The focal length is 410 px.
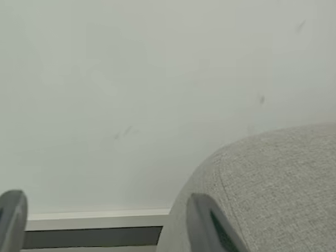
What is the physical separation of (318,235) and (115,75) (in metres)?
0.330

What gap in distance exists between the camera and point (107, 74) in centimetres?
48.9

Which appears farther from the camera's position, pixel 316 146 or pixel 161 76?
pixel 161 76

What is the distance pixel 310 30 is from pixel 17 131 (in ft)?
1.243

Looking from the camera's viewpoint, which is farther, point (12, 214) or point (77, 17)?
point (77, 17)

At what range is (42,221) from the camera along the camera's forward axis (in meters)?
0.574

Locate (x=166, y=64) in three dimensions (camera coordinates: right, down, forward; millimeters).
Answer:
(-4, -73, 497)

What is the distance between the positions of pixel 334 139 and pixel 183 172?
12.37 inches

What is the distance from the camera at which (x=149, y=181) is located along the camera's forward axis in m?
0.585

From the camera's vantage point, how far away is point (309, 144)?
0.286 metres

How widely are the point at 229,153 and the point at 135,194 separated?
0.312m

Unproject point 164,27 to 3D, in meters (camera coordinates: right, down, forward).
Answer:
(-0.005, -0.112, 0.473)

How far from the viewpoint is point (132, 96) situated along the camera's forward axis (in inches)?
20.11

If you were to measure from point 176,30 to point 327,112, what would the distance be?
0.794 ft

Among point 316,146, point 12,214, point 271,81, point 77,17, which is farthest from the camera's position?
point 271,81

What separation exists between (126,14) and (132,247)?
0.336 metres

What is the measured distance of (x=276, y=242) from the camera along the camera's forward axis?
22.1 cm

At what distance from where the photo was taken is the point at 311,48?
1.712ft

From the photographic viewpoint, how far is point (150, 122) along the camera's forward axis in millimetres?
535

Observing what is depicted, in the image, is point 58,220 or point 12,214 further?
point 58,220

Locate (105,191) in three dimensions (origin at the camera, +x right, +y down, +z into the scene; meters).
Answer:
(-0.091, 0.096, 0.580)

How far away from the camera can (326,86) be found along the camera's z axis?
55.3cm

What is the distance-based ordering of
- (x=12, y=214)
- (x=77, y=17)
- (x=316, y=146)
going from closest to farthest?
1. (x=12, y=214)
2. (x=316, y=146)
3. (x=77, y=17)
